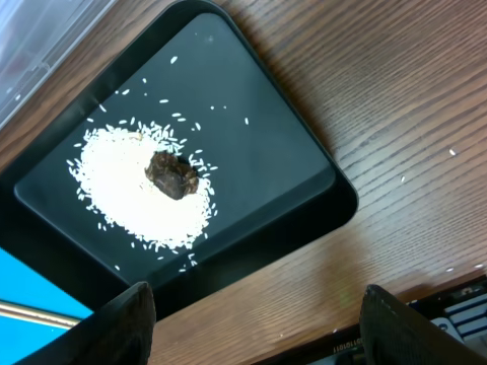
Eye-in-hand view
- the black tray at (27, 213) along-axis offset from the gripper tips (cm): 19
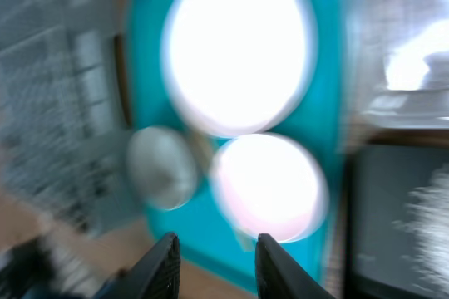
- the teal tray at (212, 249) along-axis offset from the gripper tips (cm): 24
